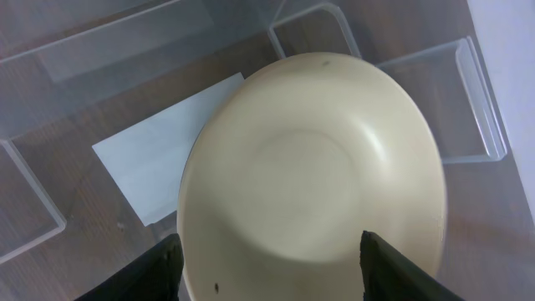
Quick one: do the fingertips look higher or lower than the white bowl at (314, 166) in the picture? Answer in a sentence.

In the picture, the fingertips appear lower than the white bowl at (314, 166).

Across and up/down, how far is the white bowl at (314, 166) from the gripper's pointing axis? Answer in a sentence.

It's 3.9 centimetres to the right and 3.2 centimetres down.

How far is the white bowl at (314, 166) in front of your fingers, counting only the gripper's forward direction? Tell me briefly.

Looks like 12.2 centimetres.

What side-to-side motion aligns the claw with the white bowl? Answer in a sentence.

It's 3.9 centimetres to the right.

